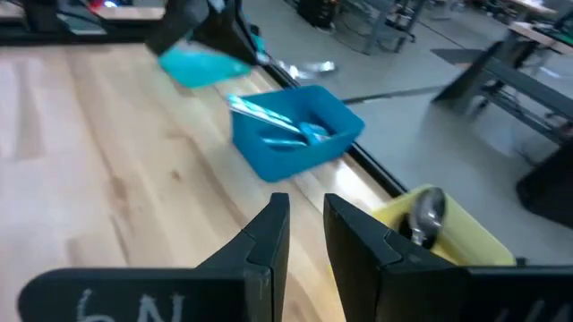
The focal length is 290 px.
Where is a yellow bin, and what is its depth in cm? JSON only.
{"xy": [468, 246], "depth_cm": 36.0}
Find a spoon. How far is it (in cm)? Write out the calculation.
Pixel: (428, 208)
Opposite edges: (412, 210), (441, 221)
Size in the image = √((441 − 412)² + (221 − 210)²) = 31 px
Physical size ≈ 4.1 cm
Depth = focal length × physical size / size in the image = 290 × 4.1 / 31 = 38.4 cm
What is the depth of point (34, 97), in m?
0.42
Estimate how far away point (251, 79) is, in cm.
60.4
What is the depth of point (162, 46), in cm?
24.0
